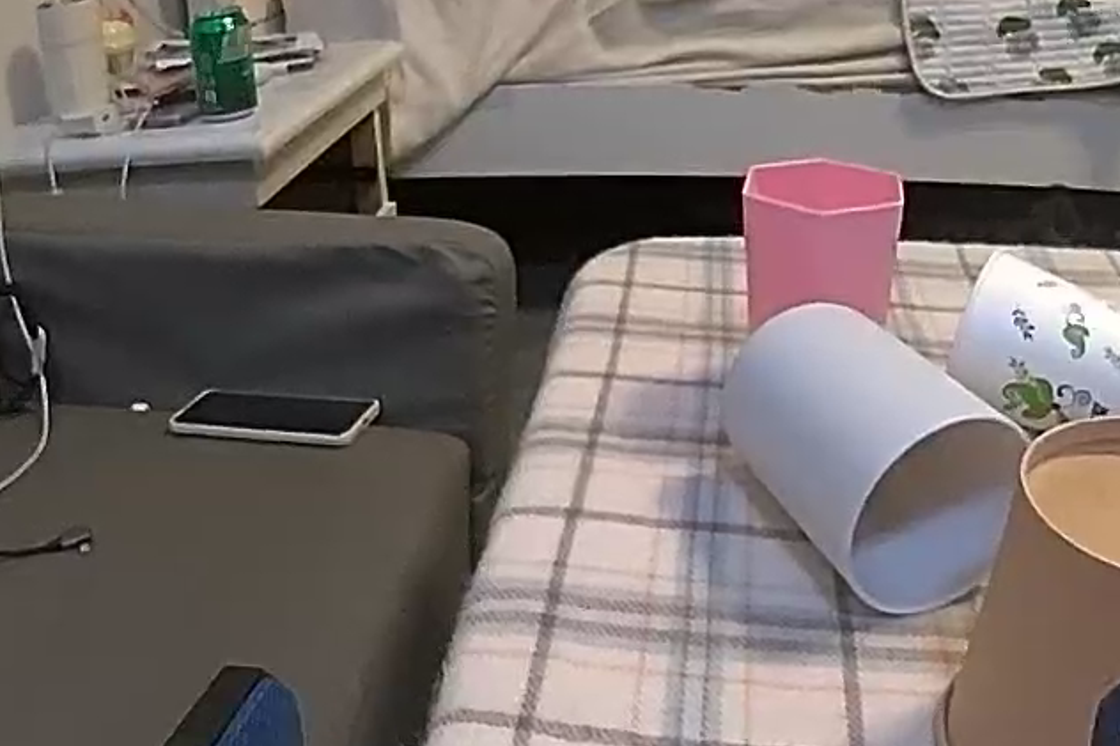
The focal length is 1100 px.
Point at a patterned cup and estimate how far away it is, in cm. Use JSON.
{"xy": [1055, 358], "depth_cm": 40.6}
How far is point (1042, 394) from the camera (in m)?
0.412
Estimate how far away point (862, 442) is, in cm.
32.2
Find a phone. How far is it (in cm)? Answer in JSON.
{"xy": [275, 419], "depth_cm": 82.1}
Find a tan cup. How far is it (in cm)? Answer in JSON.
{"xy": [1115, 633], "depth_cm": 22.5}
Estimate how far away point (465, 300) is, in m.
0.821
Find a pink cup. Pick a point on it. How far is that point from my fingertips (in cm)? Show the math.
Where the fingertips would meet: at (691, 672), depth: about 13.1 cm
Pink cup: at (817, 240), depth: about 40.9 cm
Forward = object depth - fingertip depth = 40.9 - 13.1 = 27.8 cm
Right of the fingertips: about 4.7 cm
Down from the fingertips: about -9.0 cm
Total distance = sqrt(forward^2 + right^2 + down^2) = sqrt(27.8^2 + 4.7^2 + (-9.0)^2) = 29.6 cm
